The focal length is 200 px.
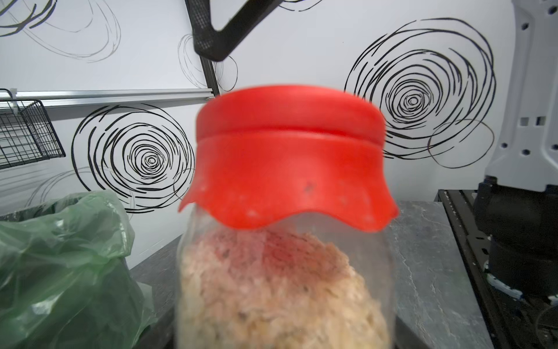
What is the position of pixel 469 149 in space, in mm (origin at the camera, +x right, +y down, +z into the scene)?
(476, -63, 482)

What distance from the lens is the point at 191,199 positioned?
6.7cm

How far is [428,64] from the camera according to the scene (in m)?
0.471

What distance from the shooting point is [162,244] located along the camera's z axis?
0.630 metres

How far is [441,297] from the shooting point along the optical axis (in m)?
0.280

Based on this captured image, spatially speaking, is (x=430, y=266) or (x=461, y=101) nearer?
(x=430, y=266)

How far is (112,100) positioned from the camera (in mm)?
513

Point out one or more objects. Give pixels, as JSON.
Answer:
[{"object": "red lid", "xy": [290, 156]}]

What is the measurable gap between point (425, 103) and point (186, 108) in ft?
2.442

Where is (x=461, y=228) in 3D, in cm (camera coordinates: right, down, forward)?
(37.0, 9.7, 39.0)

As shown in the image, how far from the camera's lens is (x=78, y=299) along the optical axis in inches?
4.17

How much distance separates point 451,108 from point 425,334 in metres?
0.595

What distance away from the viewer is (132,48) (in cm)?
57.2

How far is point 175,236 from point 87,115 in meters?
0.401

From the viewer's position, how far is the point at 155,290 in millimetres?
422

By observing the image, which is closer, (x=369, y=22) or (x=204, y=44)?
(x=204, y=44)

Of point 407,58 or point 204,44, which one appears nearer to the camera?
point 204,44

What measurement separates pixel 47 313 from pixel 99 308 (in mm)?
30
